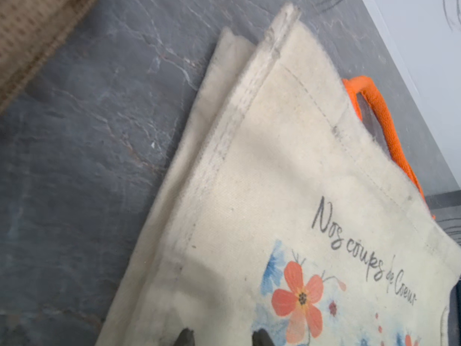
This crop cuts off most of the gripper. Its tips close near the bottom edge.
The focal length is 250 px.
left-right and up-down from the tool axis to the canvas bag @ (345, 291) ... 7.8cm right and 3.8cm down
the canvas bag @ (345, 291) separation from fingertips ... 10.3cm
